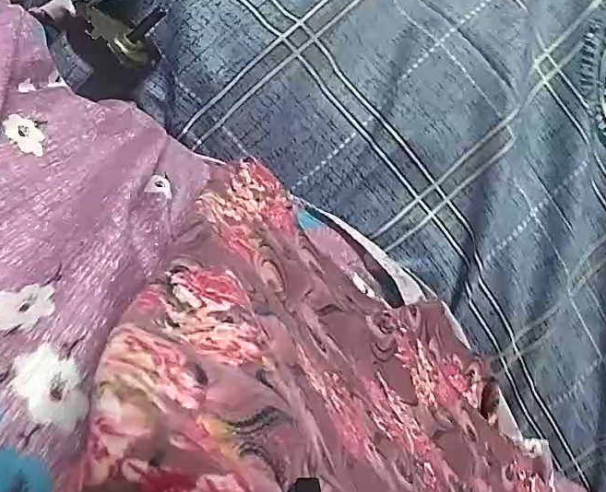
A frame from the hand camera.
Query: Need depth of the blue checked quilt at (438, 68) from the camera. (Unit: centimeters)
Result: 37.2
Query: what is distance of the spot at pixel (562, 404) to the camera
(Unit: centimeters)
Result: 43.6
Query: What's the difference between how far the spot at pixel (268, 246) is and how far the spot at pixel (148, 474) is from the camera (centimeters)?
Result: 20.1
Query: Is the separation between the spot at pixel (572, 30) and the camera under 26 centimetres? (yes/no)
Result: No
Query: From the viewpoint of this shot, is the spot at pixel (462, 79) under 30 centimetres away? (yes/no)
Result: No
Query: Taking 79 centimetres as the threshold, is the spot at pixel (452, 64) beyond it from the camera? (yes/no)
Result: No
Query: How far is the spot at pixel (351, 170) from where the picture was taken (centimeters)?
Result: 38.5
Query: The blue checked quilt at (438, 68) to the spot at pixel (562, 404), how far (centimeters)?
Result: 29.0
